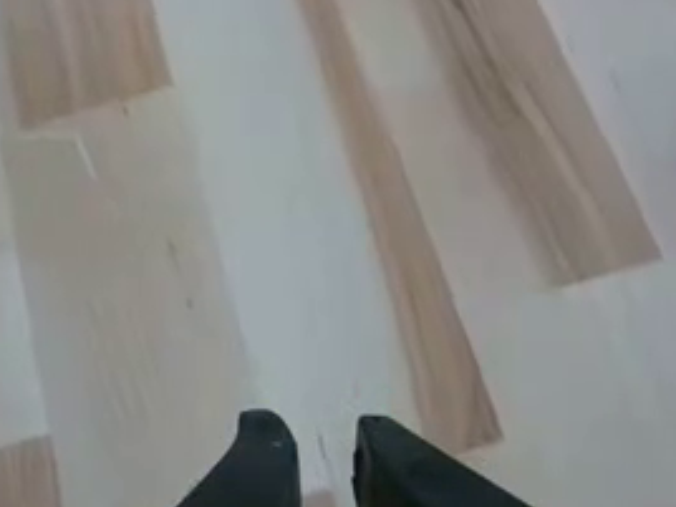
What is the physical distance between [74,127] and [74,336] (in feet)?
0.171

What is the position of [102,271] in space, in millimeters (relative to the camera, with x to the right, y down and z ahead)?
(-52, 4, 175)

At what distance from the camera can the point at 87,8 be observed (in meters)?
0.202

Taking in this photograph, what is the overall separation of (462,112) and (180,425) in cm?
9.3

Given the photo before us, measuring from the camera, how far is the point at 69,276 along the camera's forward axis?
0.572ft

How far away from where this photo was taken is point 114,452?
159 millimetres

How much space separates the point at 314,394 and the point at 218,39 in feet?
0.296

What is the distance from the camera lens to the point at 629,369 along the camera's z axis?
0.546ft

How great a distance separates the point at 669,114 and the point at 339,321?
8.6 centimetres

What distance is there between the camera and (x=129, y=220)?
0.589 ft

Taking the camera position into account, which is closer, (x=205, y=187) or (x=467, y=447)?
(x=467, y=447)

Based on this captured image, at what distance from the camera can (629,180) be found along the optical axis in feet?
0.600

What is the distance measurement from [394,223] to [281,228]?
0.080 feet

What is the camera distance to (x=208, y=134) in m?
0.188

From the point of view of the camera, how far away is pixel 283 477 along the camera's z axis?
3.28 inches

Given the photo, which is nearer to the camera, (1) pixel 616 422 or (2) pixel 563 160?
(1) pixel 616 422

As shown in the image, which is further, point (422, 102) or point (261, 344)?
point (422, 102)

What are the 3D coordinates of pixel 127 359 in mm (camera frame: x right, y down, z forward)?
(-44, 22, 167)

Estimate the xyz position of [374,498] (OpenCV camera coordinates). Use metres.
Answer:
(0.004, 0.028, 0.091)

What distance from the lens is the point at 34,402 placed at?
163 millimetres
